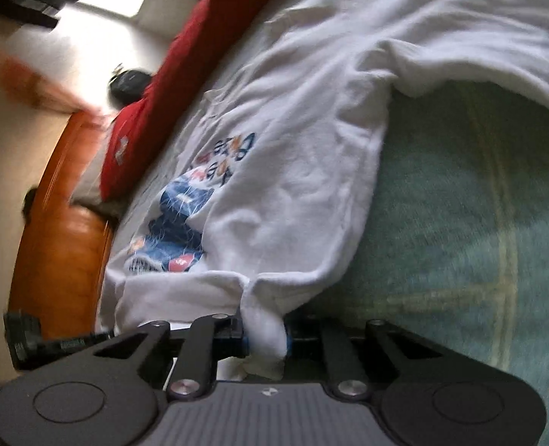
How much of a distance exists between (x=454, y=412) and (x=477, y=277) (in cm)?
4.1

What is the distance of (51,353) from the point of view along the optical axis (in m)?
0.245

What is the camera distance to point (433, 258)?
0.265 feet

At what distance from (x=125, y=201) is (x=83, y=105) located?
3.008 ft

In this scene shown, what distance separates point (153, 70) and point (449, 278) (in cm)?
247.0

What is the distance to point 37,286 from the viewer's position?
3.450 feet

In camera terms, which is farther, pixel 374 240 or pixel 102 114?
pixel 102 114

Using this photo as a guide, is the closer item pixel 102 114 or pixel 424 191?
pixel 424 191

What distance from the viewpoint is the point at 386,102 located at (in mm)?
110

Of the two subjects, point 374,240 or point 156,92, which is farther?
point 156,92

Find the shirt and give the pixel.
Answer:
(317,148)

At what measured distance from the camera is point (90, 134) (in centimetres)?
147.1

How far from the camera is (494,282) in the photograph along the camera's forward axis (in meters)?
0.061

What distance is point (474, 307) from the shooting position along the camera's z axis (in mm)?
64

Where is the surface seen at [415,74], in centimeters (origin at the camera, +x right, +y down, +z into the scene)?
(5.9, -6.3, 9.7)

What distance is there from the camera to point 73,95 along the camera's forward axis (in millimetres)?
1388

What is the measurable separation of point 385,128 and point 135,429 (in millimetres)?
130

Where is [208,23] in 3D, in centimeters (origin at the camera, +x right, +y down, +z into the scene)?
(-12.1, -37.7, 42.8)

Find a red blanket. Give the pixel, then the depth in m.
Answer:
(164, 91), 0.589 m
